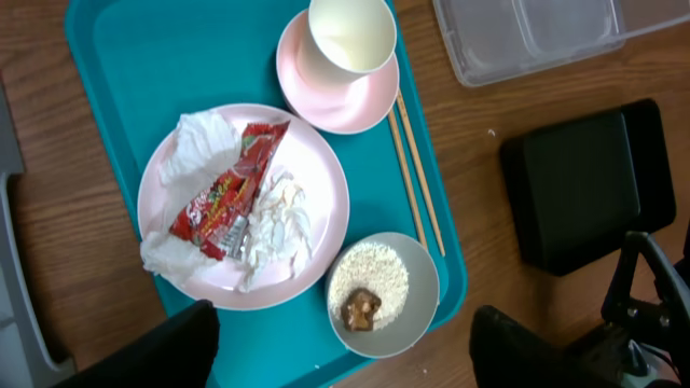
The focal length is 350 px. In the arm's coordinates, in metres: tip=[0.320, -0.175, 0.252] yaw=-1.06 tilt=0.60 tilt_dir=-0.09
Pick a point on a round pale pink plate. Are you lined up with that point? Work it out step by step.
Round pale pink plate: at (305, 157)
Going straight down, the gripper lands at: (251, 241)
Offset right in the image ≈ 0.054 m
Offset up in the image ≈ 0.078 m
Image right, in the arm's axes = (cos(yaw), sin(yaw)) = (cos(-1.06), sin(-1.06)) = (0.489, -0.872)
Image up, in the arm's axes = (-sin(yaw), cos(yaw)) = (0.872, 0.489)
Move = offset right * image right + offset up * image up = 0.054 * (0.489, -0.872) + 0.078 * (0.872, 0.489) = (0.094, -0.009) m
New position = tip + move = (0.320, -0.175) + (0.094, -0.009) = (0.414, -0.184) m
Length of the move = sqrt(0.094^2 + (-0.009)^2) = 0.094 m
Lined up (within 0.02 m)? 0.094 >= 0.02, so no
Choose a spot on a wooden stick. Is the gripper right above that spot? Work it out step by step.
Wooden stick: at (417, 161)
Going straight down, the gripper lands at: (251, 241)
Offset right in the image ≈ 0.186 m
Offset up in the image ≈ 0.083 m
Image right, in the arm's axes = (cos(yaw), sin(yaw)) = (cos(-1.06), sin(-1.06)) = (0.489, -0.872)
Image up, in the arm's axes = (-sin(yaw), cos(yaw)) = (0.872, 0.489)
Move = offset right * image right + offset up * image up = 0.186 * (0.489, -0.872) + 0.083 * (0.872, 0.489) = (0.163, -0.122) m
New position = tip + move = (0.320, -0.175) + (0.163, -0.122) = (0.483, -0.297) m
Length of the move = sqrt(0.163^2 + (-0.122)^2) = 0.204 m
Lined up (within 0.02 m)? 0.204 >= 0.02, so no
